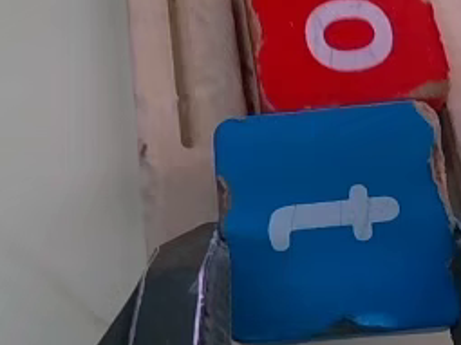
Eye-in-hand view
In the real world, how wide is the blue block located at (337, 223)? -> About 30 mm across.
